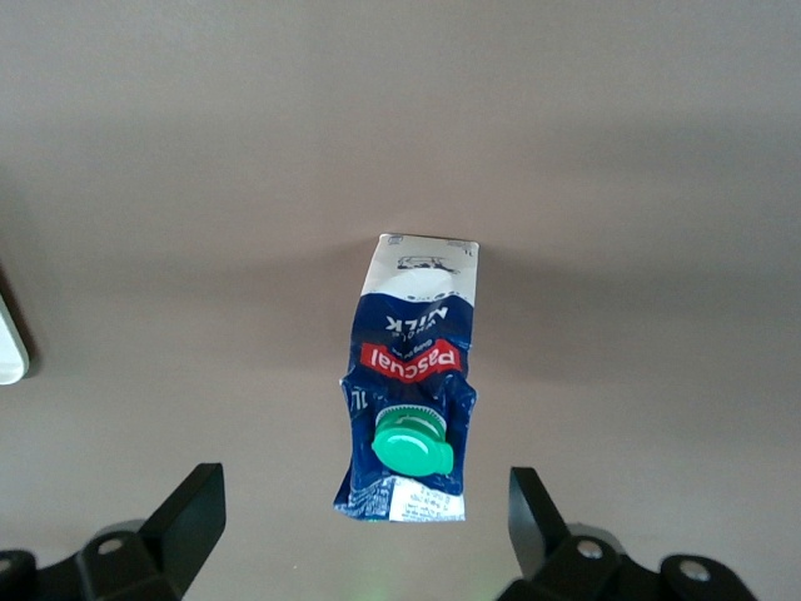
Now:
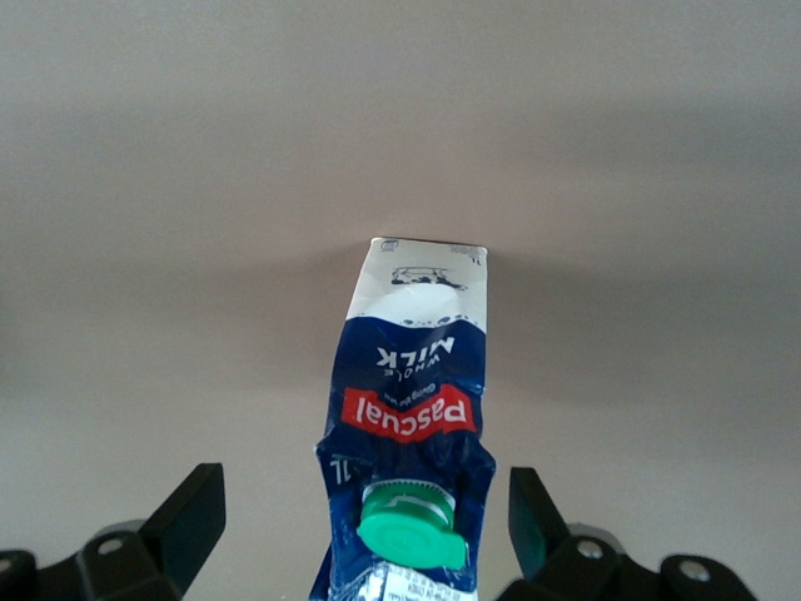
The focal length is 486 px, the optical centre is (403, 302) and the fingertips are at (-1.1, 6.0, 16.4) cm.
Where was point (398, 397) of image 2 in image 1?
[403, 352]
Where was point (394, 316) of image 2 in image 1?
[400, 292]
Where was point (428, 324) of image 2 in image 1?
[427, 299]
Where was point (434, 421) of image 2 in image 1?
[431, 365]
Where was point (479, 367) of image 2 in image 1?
[467, 330]
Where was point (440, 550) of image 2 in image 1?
[435, 458]
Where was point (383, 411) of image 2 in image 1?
[391, 360]
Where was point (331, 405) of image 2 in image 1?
[351, 353]
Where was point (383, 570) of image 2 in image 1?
[390, 483]
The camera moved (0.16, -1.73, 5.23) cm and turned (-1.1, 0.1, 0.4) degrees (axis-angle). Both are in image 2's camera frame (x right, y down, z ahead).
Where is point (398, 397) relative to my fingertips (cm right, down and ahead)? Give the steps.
Same point in image 1: (403, 352)
Lens distortion: small
Corrected for the turn = (403, 352) rotated by (1.1, -0.1, -0.4) degrees = (402, 343)
Shift in y = 343 - 397 = -54 px
Pixels from centre = 343 - 302 = 41 px
Depth = (focal length · move down - pixels from centre · move ahead) / shift = (486 · (-1.73) - 41 · 5.23) / (-54) = (-840.78 - 214.43) / (-54) = -1055.21 / (-54) = 19.5 cm
Right of the camera = (x - centre x) · depth / focal length = (398 - 403) · 19.5 / 486 = -0.2 cm
Down from the camera = (y - centre y) · depth / focal length = (397 - 302) · 19.5 / 486 = 3.8 cm
Offset = (right, down, depth) - fingertips = (-0.2, 3.8, 19.5) - (-1.1, 6.0, 16.4) = (0.9, -2.2, 3.1) cm
If I closed now, would that point be between the fingertips? no
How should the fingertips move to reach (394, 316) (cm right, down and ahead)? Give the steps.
Same point in image 1: (400, 292)
Lens distortion: small
Corrected for the turn = (400, 292) rotated by (1.1, -0.1, -0.4) degrees = (399, 283)
Shift in y = 283 - 316 = -33 px
Pixels from centre = 283 - 302 = -19 px
Depth = (focal length · move down - pixels from centre · move ahead) / shift = (486 · (-1.73) - (-19) · 5.23) / (-33) = (-840.78 - (-99.37)) / (-33) = -741.41 / (-33) = 22.5 cm
Right of the camera = (x - centre x) · depth / focal length = (394 - 403) · 22.5 / 486 = -0.4 cm
Down from the camera = (y - centre y) · depth / focal length = (316 - 302) · 22.5 / 486 = 0.6 cm
Offset = (right, down, depth) - fingertips = (-0.4, 0.6, 22.5) - (-1.1, 6.0, 16.4) = (0.7, -5.4, 6.1) cm
If I closed now, would that point be between the fingertips? no
